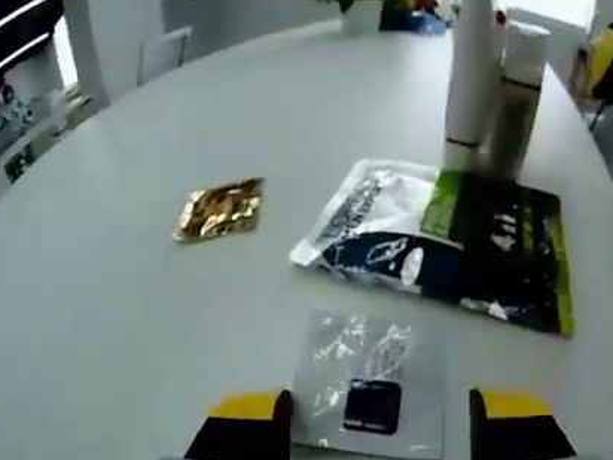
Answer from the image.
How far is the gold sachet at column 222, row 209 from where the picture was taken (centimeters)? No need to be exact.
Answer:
23 cm
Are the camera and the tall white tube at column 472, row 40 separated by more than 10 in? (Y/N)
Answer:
N
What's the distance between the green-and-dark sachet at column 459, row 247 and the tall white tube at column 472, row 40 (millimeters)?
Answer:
126 mm
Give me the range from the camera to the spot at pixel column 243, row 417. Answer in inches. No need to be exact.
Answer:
3 in
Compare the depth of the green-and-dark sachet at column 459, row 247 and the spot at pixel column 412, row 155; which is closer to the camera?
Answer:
the green-and-dark sachet at column 459, row 247
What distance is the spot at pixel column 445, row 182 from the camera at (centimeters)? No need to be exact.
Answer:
21 cm
